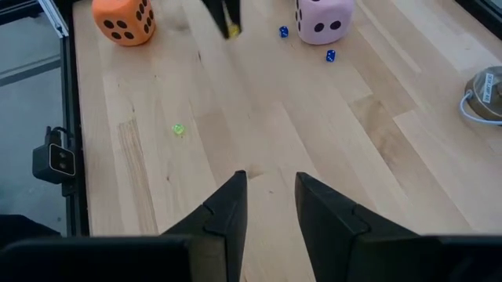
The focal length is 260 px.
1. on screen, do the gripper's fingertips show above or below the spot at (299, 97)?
below
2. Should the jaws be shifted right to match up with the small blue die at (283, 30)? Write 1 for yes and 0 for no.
1
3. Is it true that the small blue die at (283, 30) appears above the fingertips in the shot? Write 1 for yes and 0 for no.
1
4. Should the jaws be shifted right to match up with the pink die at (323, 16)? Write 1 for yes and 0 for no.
1
